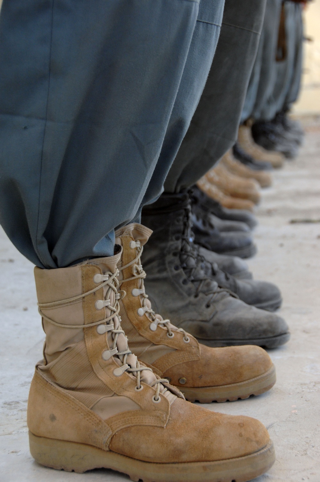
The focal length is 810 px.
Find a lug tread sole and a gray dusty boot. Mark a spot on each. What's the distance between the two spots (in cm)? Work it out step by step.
Lug tread sole: pixel (231, 389), depth ≈ 112.3 cm
Gray dusty boot: pixel (196, 287), depth ≈ 128.0 cm
Offset across the image ≈ 14.0 cm
Depth offset = 128.0 - 112.3 = 15.7 cm
Total distance = √(offset across the image² + depth offset²) = √(14.0² + 15.7²) = 21.0 cm
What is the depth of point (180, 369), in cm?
112.4
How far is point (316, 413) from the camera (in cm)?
109.0
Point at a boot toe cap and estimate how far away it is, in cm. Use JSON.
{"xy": [192, 436], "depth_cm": 95.6}
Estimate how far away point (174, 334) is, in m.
1.128
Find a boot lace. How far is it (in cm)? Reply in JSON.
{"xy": [112, 328], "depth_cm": 99.2}
